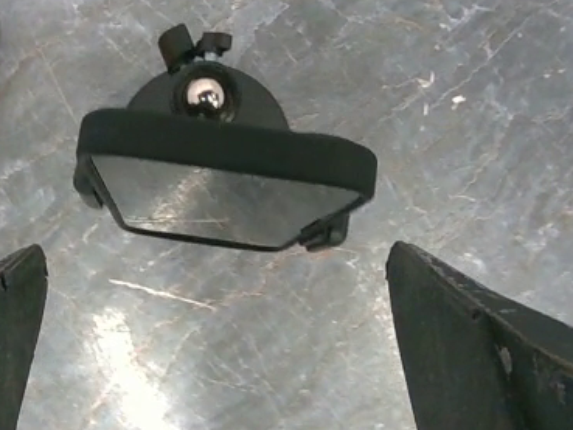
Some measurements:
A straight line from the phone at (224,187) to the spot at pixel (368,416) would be 10.9 inches long.
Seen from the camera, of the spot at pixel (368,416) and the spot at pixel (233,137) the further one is the spot at pixel (368,416).
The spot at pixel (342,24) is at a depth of 15.9 inches.
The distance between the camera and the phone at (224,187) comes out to 6.5 inches.
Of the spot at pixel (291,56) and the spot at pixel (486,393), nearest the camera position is the spot at pixel (486,393).
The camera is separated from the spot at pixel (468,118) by 16.3 inches.
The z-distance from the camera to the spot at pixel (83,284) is 14.8 inches.
